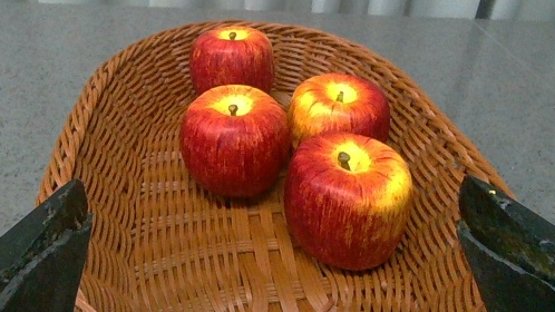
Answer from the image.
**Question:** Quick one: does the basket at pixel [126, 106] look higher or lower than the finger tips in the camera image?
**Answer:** higher

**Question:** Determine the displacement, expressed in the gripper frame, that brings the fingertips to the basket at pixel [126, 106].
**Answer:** left 0.084 meters, then down 0.112 meters, then forward 0.213 meters

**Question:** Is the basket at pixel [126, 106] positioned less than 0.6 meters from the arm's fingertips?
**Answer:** yes

